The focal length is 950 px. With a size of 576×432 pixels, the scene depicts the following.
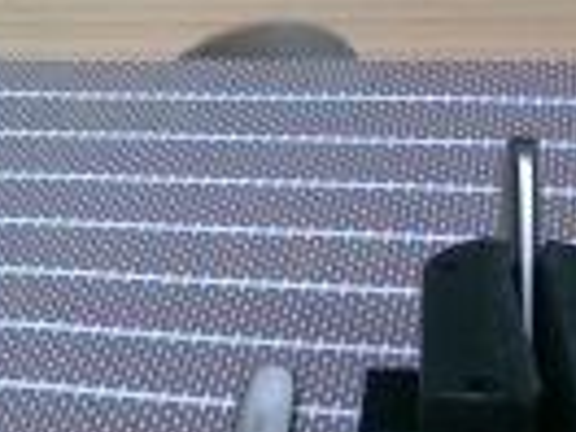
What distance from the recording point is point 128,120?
223mm

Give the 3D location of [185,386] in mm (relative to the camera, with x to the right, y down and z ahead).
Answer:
(-17, 30, 170)

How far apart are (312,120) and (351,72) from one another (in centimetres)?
1.6

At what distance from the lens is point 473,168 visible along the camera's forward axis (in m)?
0.188

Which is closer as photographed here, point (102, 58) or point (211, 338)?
point (211, 338)

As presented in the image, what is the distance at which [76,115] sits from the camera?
0.747 feet

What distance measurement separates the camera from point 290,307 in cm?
17.6

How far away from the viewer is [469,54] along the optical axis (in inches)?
8.32

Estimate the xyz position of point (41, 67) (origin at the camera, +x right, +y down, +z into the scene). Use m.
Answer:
(-0.058, -0.036, 0.244)

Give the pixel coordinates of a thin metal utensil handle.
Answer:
[521, 181]

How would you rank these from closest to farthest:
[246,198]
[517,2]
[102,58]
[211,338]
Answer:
1. [211,338]
2. [246,198]
3. [517,2]
4. [102,58]

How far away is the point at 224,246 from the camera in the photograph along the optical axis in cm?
19.0

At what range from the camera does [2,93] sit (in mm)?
240

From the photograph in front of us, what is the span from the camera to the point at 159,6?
9.88 inches

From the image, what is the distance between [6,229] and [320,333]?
2.99 inches

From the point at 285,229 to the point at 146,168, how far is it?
3.8 cm

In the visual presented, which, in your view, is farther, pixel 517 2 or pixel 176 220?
pixel 517 2

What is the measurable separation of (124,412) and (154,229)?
0.138 ft
